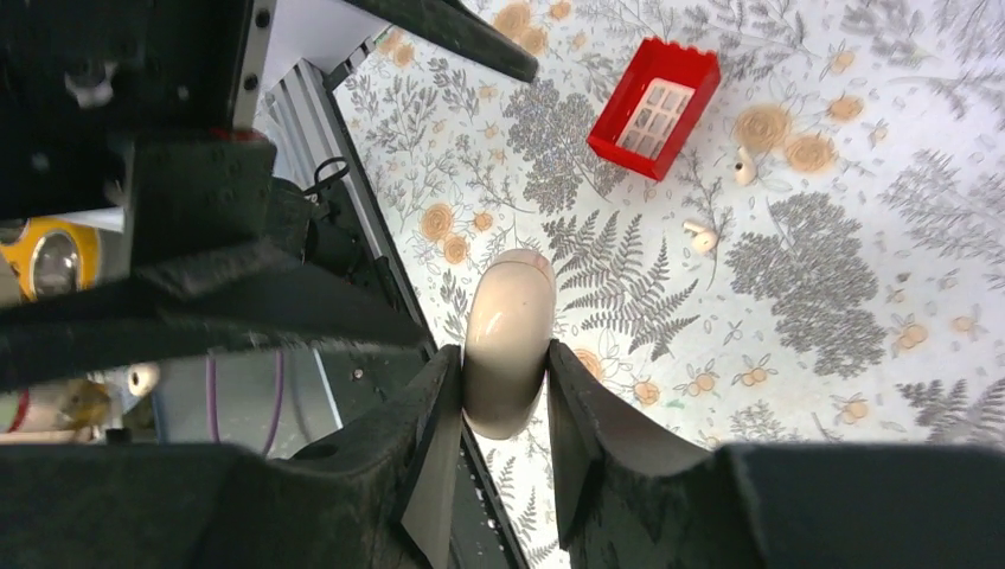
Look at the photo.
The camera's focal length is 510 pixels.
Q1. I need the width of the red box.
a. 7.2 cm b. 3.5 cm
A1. a

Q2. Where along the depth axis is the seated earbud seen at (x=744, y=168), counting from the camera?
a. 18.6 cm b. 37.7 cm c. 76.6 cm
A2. b

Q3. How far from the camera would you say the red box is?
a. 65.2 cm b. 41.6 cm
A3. b

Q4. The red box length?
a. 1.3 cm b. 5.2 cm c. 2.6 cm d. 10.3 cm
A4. d

